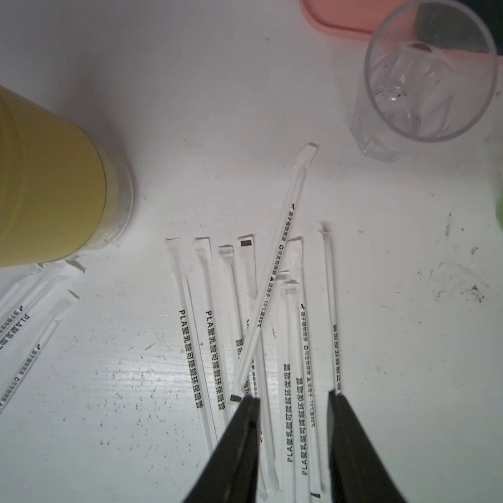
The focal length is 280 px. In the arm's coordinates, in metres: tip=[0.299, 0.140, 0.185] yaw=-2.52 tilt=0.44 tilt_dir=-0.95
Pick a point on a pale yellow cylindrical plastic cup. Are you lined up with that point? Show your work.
Pale yellow cylindrical plastic cup: pixel (1, 166)
Spot straight below the gripper: (293, 301)
Offset right in the image ≈ -0.144 m
Offset up in the image ≈ 0.086 m
Image right, in the arm's axes = (cos(yaw), sin(yaw)) = (cos(-2.52), sin(-2.52)) = (-0.813, -0.582)
Image up, in the arm's axes = (-sin(yaw), cos(yaw)) = (0.582, -0.813)
Move = offset right · image right + offset up · image up = -0.144 · (-0.813, -0.582) + 0.086 · (0.582, -0.813) = (0.167, 0.014) m
Target = tip + move = (0.299, 0.140) + (0.167, 0.014) = (0.466, 0.154) m
Length of the move = √(0.167² + 0.014²) = 0.168 m
Lined up (within 0.02 m)? 0.168 ≥ 0.02, so no
